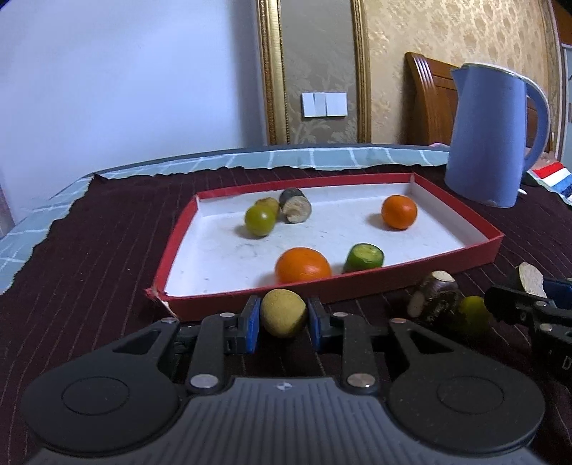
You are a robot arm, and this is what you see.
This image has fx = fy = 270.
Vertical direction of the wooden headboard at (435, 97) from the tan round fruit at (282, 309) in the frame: up
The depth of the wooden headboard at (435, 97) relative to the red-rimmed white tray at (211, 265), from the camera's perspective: farther.
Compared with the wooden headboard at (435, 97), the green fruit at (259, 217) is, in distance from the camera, closer.
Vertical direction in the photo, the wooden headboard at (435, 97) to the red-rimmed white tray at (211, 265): down.
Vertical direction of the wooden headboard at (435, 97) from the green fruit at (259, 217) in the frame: up
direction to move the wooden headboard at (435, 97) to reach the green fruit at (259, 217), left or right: left
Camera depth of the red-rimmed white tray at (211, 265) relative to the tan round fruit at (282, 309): farther.
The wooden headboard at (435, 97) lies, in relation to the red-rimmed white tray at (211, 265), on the right side of it in the image.
